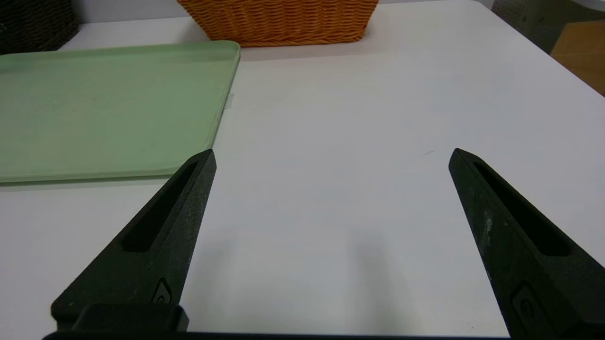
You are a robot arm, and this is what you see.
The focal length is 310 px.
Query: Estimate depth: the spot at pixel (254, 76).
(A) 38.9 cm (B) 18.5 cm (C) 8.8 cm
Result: (A) 38.9 cm
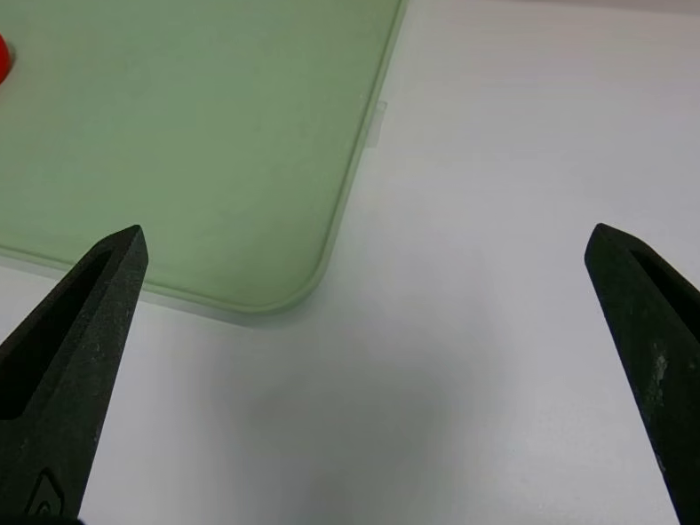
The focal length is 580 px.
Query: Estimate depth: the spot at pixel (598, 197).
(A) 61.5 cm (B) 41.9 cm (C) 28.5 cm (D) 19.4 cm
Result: (C) 28.5 cm
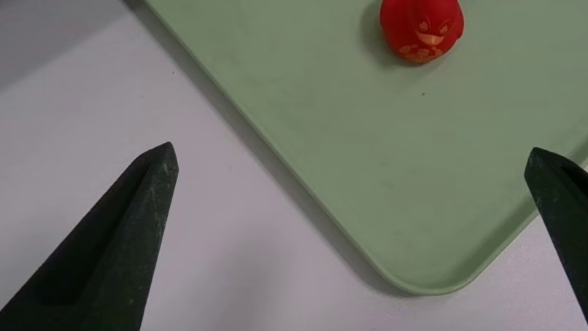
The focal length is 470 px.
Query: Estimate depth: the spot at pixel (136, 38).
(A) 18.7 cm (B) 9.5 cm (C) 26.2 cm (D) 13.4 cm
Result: (C) 26.2 cm
